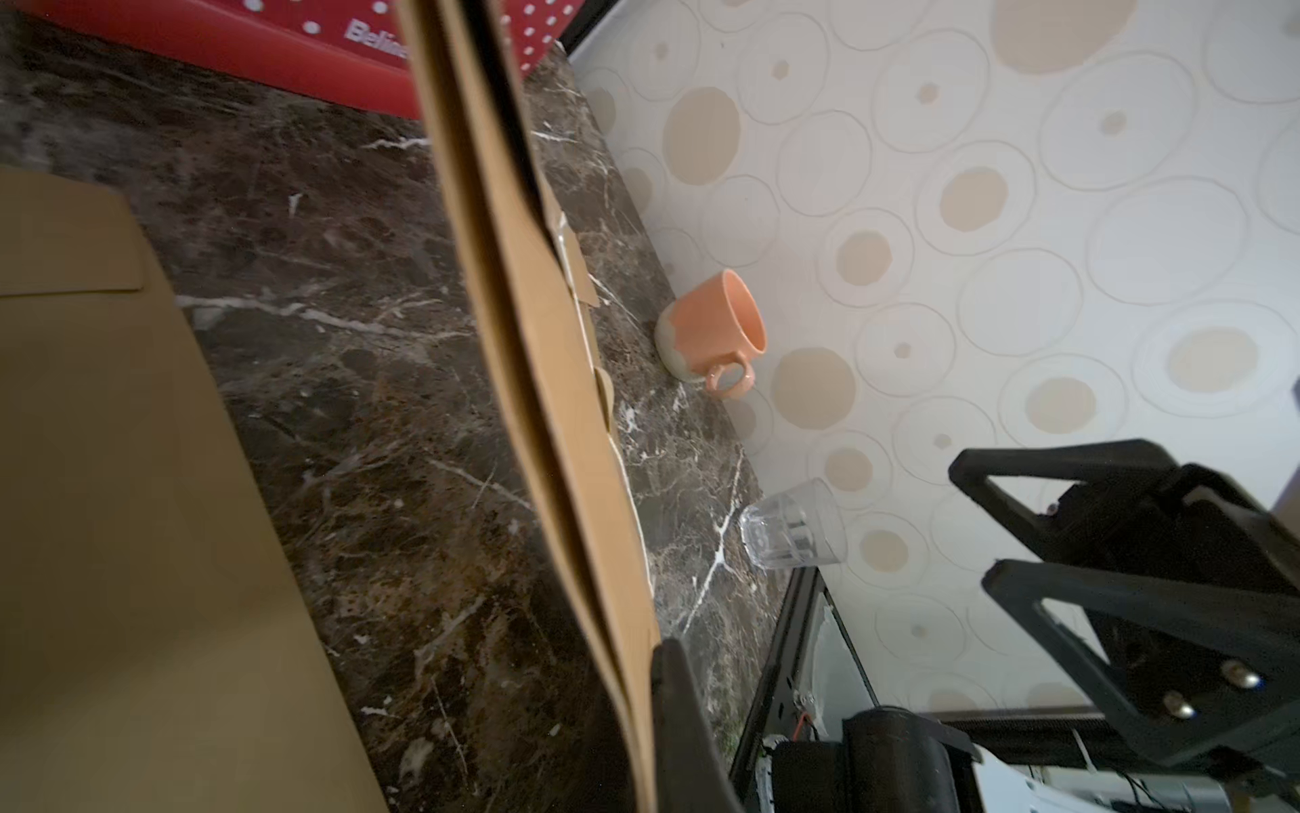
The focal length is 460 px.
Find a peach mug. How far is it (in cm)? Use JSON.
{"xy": [711, 334], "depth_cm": 44.8}
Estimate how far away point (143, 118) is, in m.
0.193
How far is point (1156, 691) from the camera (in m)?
0.159
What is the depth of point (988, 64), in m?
0.445
